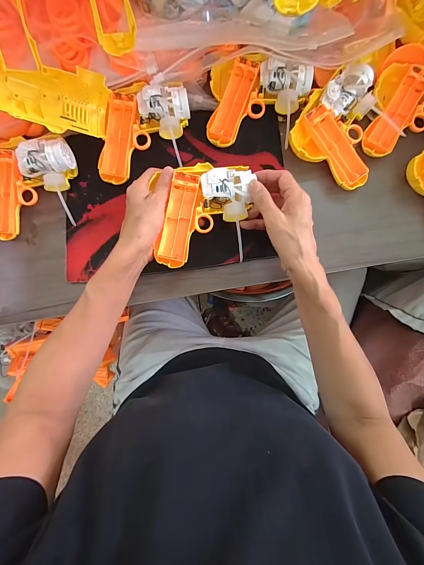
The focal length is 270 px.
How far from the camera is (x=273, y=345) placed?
0.48 metres

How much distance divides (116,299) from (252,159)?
0.872 feet

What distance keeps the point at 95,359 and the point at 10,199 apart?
25.0 cm

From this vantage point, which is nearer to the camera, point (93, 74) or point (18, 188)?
point (93, 74)

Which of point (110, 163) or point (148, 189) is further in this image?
point (110, 163)

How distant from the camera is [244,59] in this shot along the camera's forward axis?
14.49 inches

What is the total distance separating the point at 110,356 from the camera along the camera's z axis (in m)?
0.54

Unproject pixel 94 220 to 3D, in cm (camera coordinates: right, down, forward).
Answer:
(-16.8, -8.9, 38.8)

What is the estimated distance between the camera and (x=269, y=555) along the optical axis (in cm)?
15.2

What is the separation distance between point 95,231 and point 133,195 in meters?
0.10

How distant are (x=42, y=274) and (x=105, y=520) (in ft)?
1.06

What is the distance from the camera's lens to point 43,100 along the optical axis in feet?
1.08

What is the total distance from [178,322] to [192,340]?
0.06m

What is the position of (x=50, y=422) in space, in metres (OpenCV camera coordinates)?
(-0.159, 0.137, 0.267)

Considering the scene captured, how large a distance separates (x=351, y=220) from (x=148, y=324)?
1.296 feet

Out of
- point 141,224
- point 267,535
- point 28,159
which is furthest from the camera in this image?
point 28,159

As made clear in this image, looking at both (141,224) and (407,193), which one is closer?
(141,224)

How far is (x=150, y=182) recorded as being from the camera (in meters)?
0.34

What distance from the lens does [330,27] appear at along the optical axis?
34.3 centimetres

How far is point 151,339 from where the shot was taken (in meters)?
0.49

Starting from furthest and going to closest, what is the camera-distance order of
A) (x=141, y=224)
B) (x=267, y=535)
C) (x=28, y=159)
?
(x=28, y=159), (x=141, y=224), (x=267, y=535)

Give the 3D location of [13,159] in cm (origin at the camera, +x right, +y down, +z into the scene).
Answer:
(-26.5, -16.5, 36.5)

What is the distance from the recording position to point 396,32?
1.152 ft
